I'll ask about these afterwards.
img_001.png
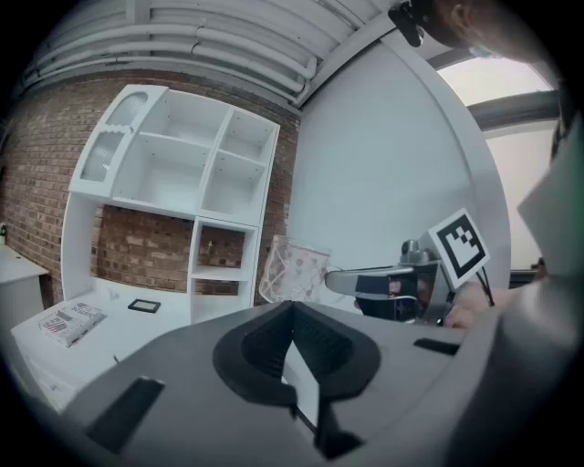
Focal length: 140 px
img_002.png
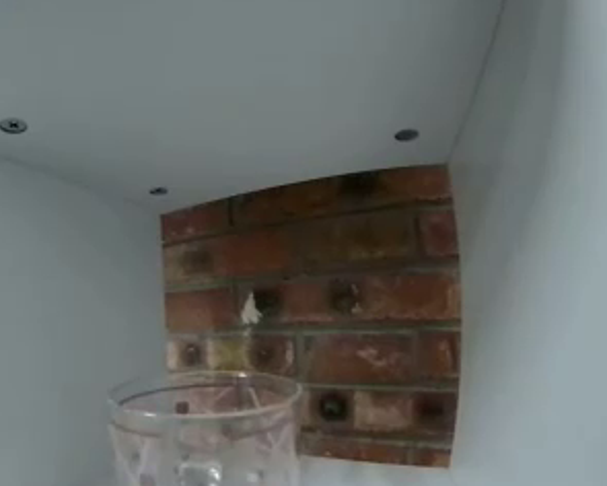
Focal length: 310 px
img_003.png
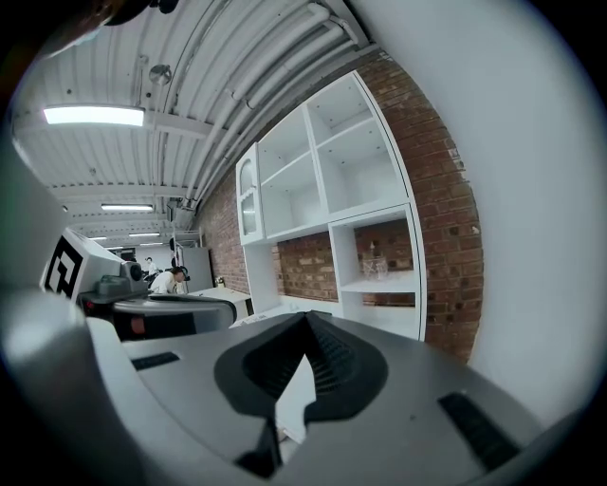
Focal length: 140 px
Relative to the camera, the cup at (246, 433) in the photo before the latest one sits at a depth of 101mm.
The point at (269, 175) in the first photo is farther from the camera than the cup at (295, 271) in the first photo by 536mm.
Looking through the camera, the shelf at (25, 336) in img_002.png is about 129mm away.
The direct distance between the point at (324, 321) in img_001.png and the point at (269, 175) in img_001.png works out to 734mm.
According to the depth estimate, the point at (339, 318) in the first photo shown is 74mm from the camera.
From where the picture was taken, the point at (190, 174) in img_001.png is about 675mm away.
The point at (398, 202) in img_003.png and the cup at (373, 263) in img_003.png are 225mm apart.
